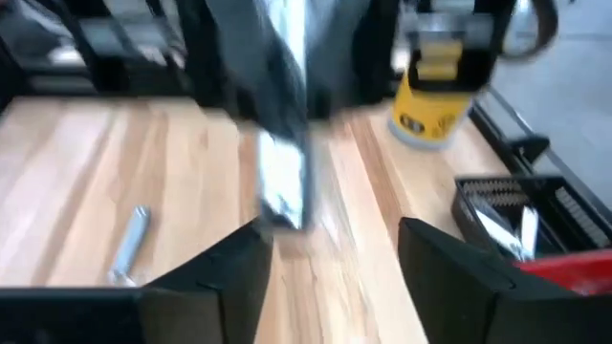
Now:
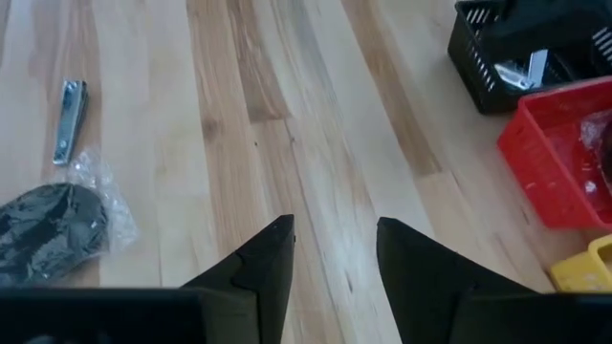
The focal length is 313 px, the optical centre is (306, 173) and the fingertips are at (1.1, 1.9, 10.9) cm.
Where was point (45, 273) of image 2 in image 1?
out of view
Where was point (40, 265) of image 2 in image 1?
out of view
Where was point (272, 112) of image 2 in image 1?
[300, 253]
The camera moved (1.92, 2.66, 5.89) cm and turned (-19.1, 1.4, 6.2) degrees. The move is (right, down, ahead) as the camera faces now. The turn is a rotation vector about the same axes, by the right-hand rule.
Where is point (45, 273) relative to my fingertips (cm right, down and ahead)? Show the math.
Same point in image 1: out of view, so can't triangulate
Depth: about 21.9 cm
Right of the camera: about -18.5 cm
Down from the camera: about 7.1 cm
From the fingertips = (right, down, depth) - fingertips = (-18.5, 7.1, 21.9) - (1.1, 1.9, 10.9) = (-19.6, 5.2, 11.0) cm
Would the fingertips close on that exact spot? no
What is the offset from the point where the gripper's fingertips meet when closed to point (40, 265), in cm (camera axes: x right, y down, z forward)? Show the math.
Same point in image 1: out of view, so can't triangulate
Depth: about 22.0 cm
Right of the camera: about -18.9 cm
Down from the camera: about 6.5 cm
From the fingertips = (right, down, depth) - fingertips = (-18.9, 6.5, 22.0) - (1.1, 1.9, 10.9) = (-20.0, 4.6, 11.1) cm
Would the fingertips close on that exact spot? no
